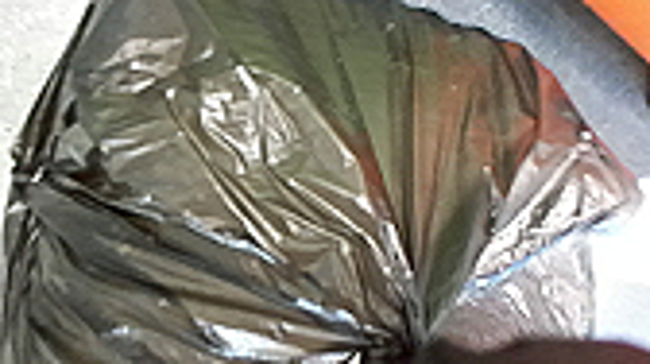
> camera to the trash bag at pixel (261,164) distance pls
13.0 centimetres
> So how far away from us is the surface at (415,323) in this picture?
12.0 centimetres
> Determine whether the surface at (268,160) is located at a distance greater than 8 centimetres from the camera.
yes
> What's the camera's distance to the surface at (373,253)?
12.1 centimetres
> Has the surface at (307,172) got more than 6.8 centimetres of space between it and the camera?
yes
> How far is it from the surface at (415,323) over to the surface at (555,218)?
7.0 centimetres
